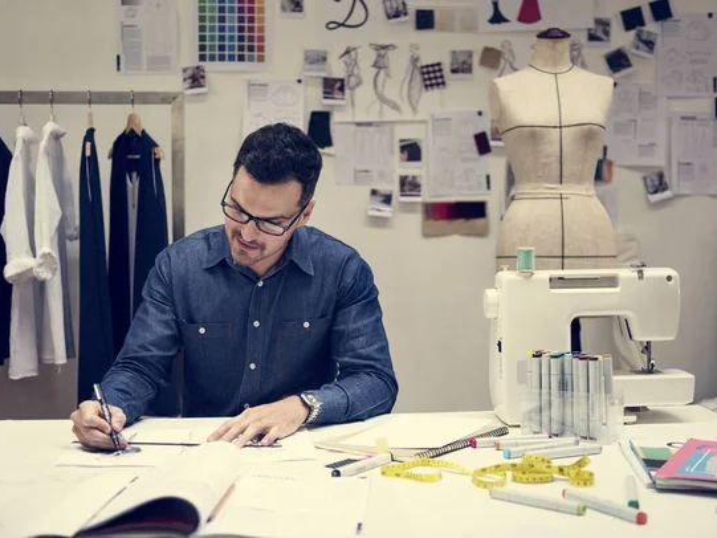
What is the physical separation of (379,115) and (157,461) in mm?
2382

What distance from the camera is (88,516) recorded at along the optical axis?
1.26m

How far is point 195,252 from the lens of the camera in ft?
7.52

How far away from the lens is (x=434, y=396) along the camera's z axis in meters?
3.87

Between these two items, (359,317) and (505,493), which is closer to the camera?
(505,493)

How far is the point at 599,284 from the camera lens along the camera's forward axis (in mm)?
2117

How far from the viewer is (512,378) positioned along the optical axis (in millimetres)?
2010

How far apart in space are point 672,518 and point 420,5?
9.29ft

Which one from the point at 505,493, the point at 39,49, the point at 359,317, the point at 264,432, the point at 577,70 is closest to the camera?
the point at 505,493

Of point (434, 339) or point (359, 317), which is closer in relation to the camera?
point (359, 317)

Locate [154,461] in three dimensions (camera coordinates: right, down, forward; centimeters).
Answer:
(-37, 35, 165)

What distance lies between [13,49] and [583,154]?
91.0 inches

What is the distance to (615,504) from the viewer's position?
1363mm

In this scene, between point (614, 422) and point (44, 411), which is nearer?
point (614, 422)

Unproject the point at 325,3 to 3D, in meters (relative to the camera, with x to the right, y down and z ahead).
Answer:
(-0.14, -1.09, 3.73)

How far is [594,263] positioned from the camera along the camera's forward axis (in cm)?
285

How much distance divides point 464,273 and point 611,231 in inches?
39.8

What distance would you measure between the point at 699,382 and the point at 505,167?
1.27 meters

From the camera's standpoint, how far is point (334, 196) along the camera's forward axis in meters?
3.78

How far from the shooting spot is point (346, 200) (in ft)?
12.4

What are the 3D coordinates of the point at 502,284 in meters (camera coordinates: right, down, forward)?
(0.33, 0.03, 2.06)

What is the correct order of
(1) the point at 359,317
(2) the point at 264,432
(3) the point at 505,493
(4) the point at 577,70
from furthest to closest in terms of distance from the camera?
(4) the point at 577,70 > (1) the point at 359,317 > (2) the point at 264,432 > (3) the point at 505,493

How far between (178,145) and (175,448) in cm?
217
